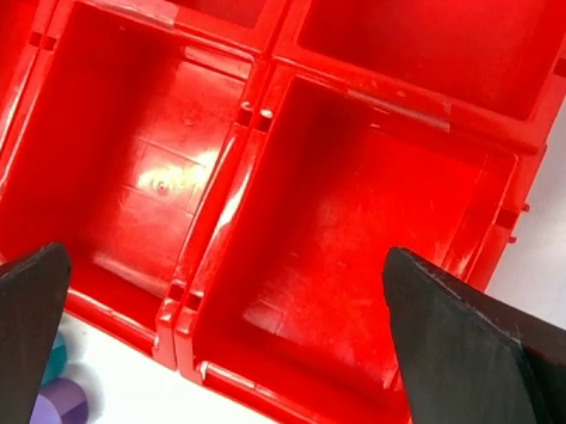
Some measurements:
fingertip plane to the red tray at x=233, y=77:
186 mm.
